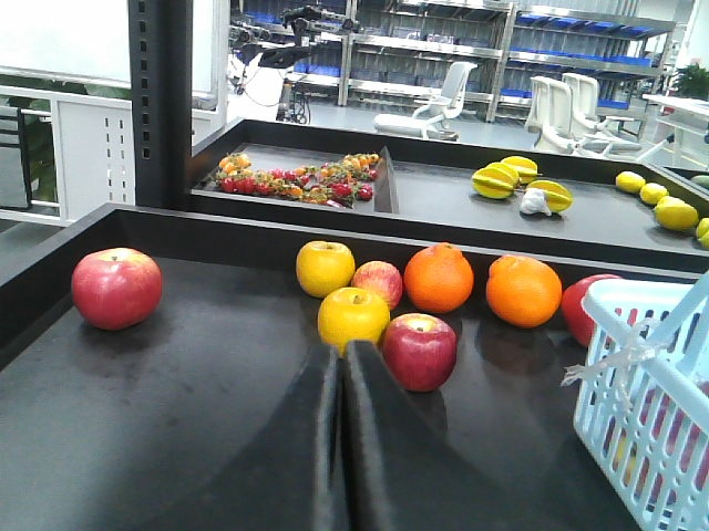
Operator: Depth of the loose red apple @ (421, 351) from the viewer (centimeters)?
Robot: 55.9 cm
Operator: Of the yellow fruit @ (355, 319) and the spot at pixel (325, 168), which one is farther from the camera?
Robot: the spot at pixel (325, 168)
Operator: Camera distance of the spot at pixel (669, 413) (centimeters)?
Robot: 39.8 cm
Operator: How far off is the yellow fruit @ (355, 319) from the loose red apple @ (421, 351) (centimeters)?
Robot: 8.3 cm
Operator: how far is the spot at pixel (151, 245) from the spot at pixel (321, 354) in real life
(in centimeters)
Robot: 76.8 cm
